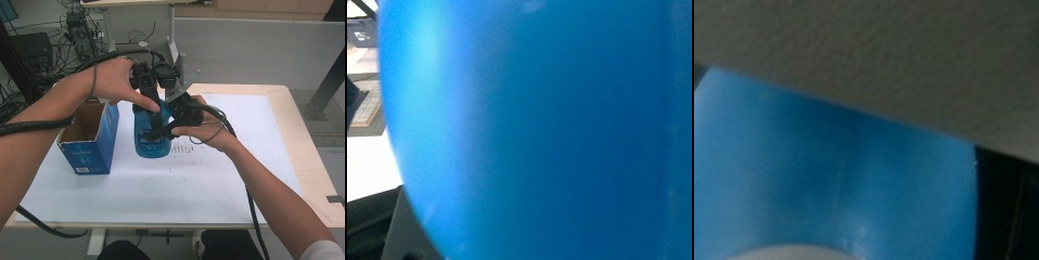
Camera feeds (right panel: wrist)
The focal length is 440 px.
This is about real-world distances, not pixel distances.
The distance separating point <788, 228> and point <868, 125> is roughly 2.2 cm.
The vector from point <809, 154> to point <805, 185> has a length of 0.5 cm.
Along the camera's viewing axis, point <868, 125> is 7.8 cm out.
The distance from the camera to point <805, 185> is 7.2 cm.
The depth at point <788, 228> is 6.9 cm.
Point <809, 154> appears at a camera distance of 7.4 cm.
